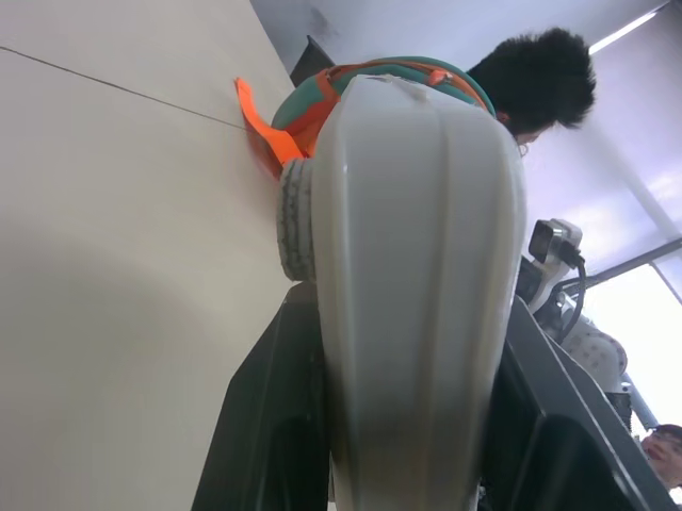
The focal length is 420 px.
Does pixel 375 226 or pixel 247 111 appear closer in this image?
pixel 375 226

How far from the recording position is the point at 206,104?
0.380 metres

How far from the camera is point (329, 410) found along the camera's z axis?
0.061m

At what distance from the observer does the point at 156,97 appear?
318 millimetres

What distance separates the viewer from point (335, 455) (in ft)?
0.208

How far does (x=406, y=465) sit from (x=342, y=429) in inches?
0.43

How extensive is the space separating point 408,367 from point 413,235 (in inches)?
0.70

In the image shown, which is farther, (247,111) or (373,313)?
(247,111)

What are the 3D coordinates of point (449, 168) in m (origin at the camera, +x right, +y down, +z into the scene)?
(0.014, -0.012, 0.056)

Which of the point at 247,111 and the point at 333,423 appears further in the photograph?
the point at 247,111

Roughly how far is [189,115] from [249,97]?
133 mm

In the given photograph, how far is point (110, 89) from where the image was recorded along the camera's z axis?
0.905 ft

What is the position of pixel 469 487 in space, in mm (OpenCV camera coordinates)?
(19, 35, 62)

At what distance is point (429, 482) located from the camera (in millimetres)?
62

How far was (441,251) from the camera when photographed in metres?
0.056

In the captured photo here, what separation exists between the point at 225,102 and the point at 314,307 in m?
0.395

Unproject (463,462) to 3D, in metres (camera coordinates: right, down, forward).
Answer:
(0.018, 0.030, 0.060)

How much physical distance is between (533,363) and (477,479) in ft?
0.067

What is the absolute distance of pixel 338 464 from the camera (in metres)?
0.063

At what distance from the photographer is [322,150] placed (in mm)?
59
